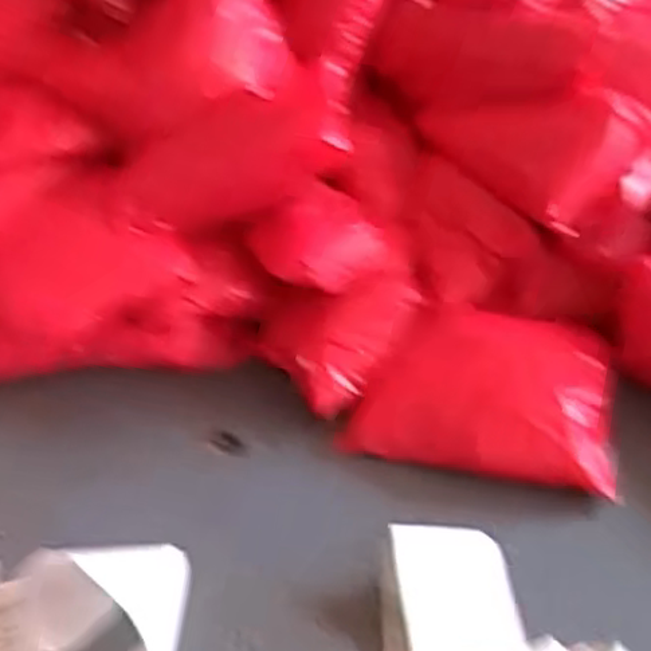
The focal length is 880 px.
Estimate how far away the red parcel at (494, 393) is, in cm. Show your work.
Opposite edges: (340, 433), (616, 484)
Physical size ~ 24.0 cm
Apparent size = sqrt((616 - 340)**2 + (484 - 433)**2) = 281 px
Distance from the camera = focal length * physical size / apparent size = 880 * 24.0 / 281 = 75.2 cm
